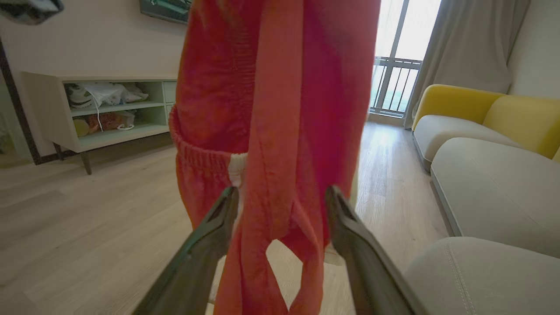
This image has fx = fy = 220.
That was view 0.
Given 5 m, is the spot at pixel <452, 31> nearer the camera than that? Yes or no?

yes

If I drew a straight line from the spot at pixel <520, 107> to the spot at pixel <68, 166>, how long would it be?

Best guess: 3.24 m.

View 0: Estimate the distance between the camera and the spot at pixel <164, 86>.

Roughly 1.47 m from the viewpoint.

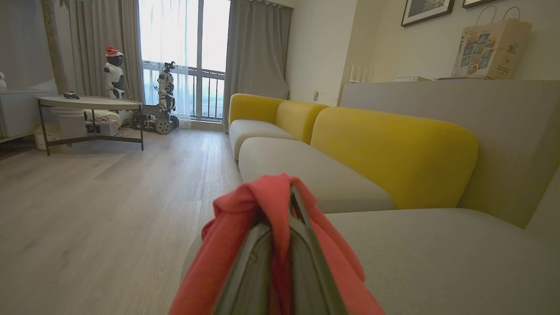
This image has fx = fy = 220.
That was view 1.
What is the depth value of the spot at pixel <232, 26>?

That's 3.39 m.

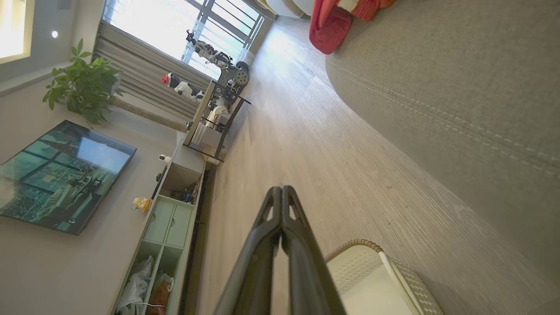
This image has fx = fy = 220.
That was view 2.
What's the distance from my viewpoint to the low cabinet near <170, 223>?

1.74 m, roughly.

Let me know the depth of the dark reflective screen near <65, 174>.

It's roughly 1.96 m from the lens.

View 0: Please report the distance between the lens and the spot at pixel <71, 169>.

The depth is 1.25 m.

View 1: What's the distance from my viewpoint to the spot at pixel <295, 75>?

Looks like 3.29 m.

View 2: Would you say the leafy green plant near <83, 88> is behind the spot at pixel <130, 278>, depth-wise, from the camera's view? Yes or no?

yes

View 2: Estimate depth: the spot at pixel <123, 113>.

About 3.04 m.

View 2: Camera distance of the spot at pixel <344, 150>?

0.79 m.

